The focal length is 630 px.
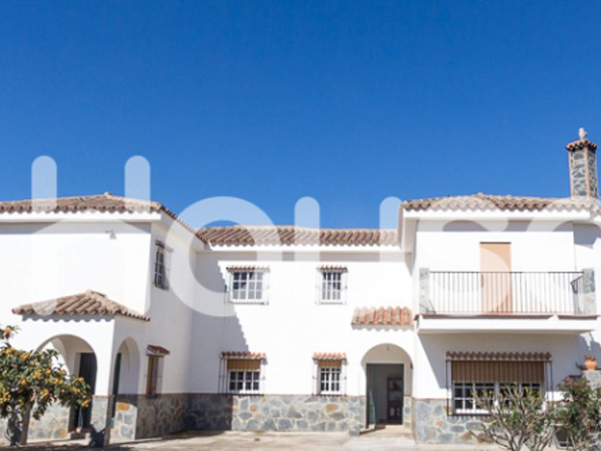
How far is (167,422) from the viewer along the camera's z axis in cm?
1978

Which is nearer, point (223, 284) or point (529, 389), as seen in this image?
point (529, 389)

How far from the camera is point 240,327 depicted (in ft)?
71.6

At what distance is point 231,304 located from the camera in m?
22.1

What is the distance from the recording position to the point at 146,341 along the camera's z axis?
60.2ft

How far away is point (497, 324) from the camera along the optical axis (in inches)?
632

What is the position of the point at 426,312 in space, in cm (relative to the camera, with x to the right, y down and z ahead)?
(346, 236, 1650)

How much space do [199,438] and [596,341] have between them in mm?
11839

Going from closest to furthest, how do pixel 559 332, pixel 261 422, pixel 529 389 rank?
pixel 529 389, pixel 559 332, pixel 261 422

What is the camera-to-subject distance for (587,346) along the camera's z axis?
1667 cm

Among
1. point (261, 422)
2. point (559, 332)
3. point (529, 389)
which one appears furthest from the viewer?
point (261, 422)

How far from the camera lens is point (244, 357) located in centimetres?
2148

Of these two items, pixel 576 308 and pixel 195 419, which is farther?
pixel 195 419

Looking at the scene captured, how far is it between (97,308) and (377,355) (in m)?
9.60

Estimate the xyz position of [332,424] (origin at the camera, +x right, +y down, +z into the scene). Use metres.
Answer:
(1.13, 6.64, 20.68)

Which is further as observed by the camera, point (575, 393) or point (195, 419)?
point (195, 419)

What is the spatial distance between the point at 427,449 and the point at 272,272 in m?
8.72

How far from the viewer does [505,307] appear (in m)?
17.1

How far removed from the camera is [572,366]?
16.4m

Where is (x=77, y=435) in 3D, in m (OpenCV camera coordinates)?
(-6.14, 5.93, 18.32)

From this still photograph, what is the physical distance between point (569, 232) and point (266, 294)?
10.3m

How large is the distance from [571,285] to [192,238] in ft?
40.5

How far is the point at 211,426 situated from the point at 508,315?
35.5 feet
